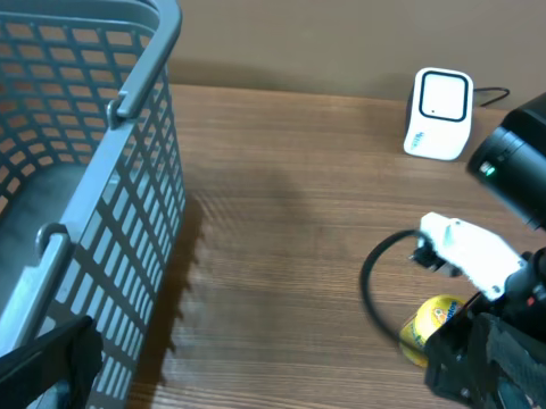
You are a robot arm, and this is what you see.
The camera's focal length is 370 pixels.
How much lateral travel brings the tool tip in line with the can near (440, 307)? Roughly 0.152 metres to the right for the can near (440, 307).
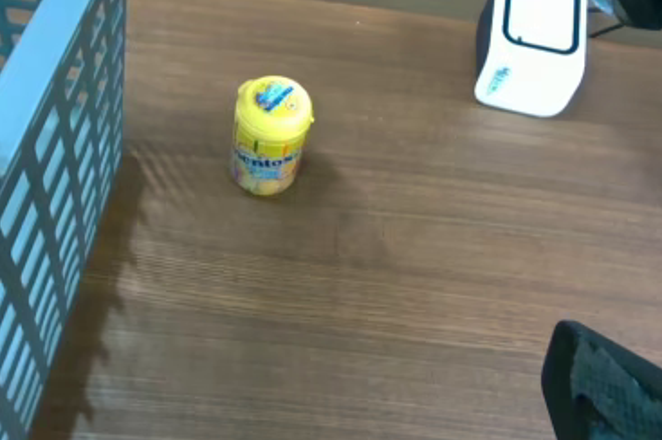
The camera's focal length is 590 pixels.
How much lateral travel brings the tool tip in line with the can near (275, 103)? Roughly 0.016 metres to the right for the can near (275, 103).
